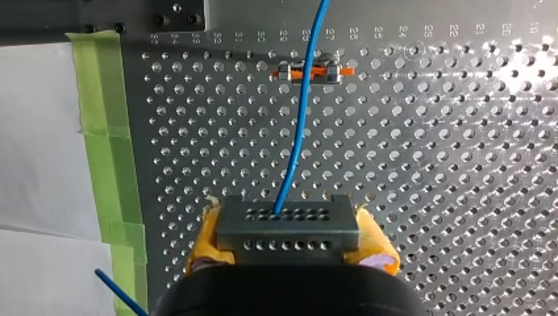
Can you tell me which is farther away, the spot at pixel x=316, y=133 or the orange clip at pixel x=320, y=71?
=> the spot at pixel x=316, y=133
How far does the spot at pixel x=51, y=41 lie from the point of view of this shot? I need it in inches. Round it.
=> 15 in
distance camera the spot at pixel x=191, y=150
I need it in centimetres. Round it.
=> 39 cm
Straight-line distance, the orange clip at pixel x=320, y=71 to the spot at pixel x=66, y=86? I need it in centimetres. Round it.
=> 31 cm
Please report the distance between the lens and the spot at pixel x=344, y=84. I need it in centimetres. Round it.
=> 35 cm
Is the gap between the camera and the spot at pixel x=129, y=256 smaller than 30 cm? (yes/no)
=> no
